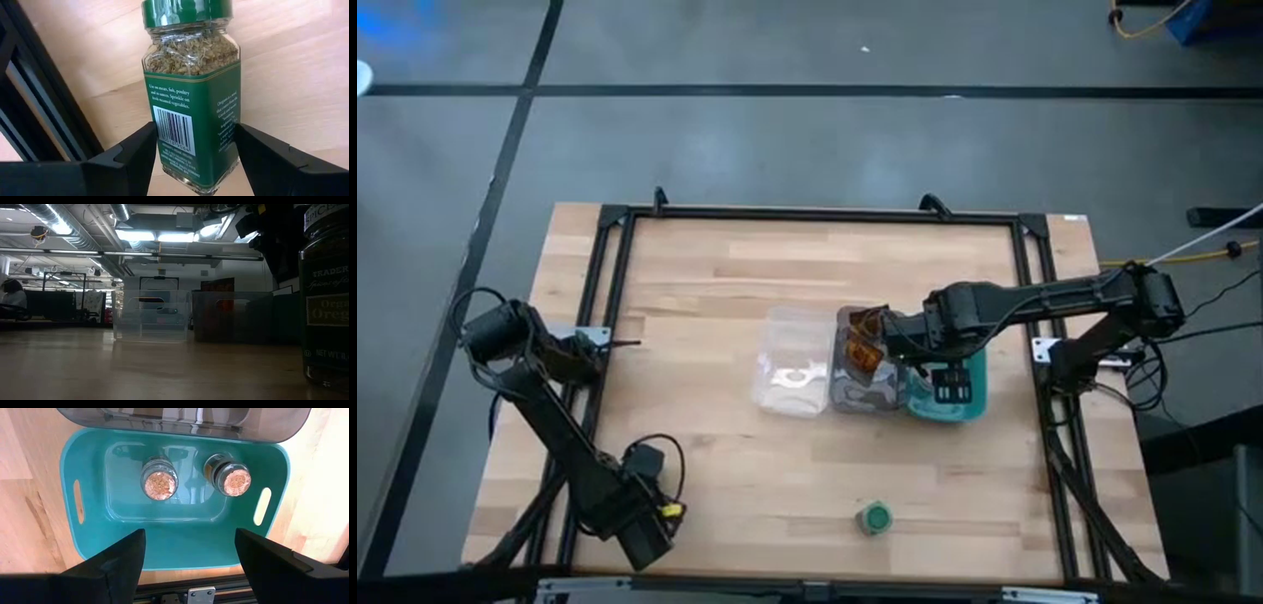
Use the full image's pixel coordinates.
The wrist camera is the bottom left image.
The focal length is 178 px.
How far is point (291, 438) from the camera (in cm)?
23.9
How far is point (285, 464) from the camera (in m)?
0.166
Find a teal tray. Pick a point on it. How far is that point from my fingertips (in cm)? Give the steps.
Where the fingertips would meet: pixel (191, 536), depth ≈ 10.9 cm
Teal tray: pixel (88, 544), depth ≈ 18.7 cm
Ahead = object depth − fingertip depth = 18.7 − 10.9 = 7.8 cm
Right of the fingertips ≈ -10.3 cm
Down from the fingertips ≈ 2.3 cm
Straight-line distance = √(ahead² + right² + down²) = √(7.8² + (-10.3)² + 2.3²) = 13.1 cm
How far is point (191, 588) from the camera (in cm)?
31.5
